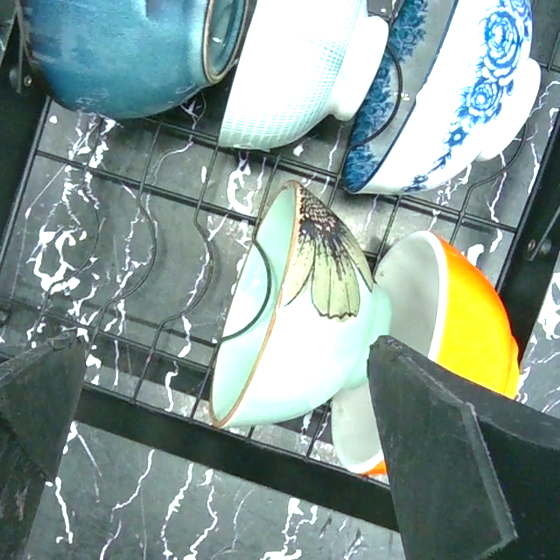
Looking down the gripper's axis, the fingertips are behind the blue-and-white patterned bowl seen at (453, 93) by 9.1 centimetres.
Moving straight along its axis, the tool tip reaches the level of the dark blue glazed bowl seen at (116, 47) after 12.4 centimetres.
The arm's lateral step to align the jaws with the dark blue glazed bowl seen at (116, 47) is 4.5 centimetres to the left.
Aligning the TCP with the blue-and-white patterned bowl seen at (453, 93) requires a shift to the right.
